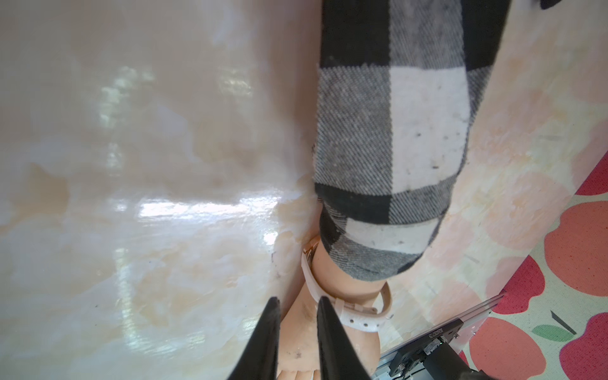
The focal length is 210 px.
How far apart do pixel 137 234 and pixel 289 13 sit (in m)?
0.114

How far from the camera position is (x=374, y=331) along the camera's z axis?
131mm

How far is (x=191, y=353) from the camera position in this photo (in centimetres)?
15.1

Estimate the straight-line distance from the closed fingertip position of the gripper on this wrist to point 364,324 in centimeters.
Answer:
5.4

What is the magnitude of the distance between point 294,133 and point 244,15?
50 mm

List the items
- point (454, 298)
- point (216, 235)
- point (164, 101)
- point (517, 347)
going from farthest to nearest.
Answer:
point (517, 347), point (454, 298), point (216, 235), point (164, 101)

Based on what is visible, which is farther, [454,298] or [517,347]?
[517,347]

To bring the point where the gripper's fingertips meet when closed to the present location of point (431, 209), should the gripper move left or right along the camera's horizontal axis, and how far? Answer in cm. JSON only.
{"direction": "right", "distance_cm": 4.9}

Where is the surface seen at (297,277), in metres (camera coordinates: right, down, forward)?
(-0.003, 0.065, 0.164)

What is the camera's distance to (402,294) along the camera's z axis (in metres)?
0.270

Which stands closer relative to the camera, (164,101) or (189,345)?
(164,101)

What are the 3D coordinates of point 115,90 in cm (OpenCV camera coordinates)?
(-6.6, -3.2, 7.5)

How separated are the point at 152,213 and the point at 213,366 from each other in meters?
0.140

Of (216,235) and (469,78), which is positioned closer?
(469,78)

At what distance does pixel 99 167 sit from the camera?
0.083 m

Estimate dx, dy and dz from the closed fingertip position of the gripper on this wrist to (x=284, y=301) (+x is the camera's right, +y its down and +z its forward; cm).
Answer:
(-1.4, 3.5, 7.5)

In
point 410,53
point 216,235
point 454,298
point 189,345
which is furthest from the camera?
point 454,298

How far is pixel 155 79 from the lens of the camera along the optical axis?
0.079 m

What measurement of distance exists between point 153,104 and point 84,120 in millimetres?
22

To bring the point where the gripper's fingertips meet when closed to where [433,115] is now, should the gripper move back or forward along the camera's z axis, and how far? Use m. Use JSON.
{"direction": "back", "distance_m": 0.025}

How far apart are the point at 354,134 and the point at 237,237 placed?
0.090 meters

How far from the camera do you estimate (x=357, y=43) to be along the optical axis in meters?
0.058

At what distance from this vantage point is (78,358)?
115mm

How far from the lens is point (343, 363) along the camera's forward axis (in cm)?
6.1

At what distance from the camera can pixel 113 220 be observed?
0.093 m

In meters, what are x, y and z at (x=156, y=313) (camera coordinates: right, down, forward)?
(-0.085, 0.069, 0.124)

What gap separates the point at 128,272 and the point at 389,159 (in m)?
0.130
